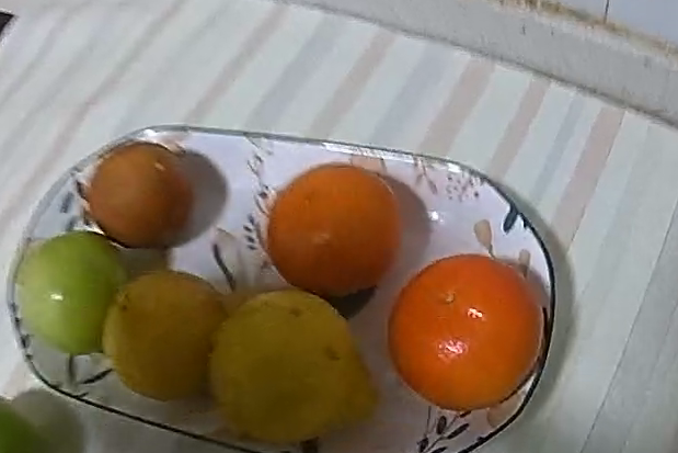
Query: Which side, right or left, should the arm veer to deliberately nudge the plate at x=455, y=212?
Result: Right
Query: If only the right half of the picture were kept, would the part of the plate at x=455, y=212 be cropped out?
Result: No
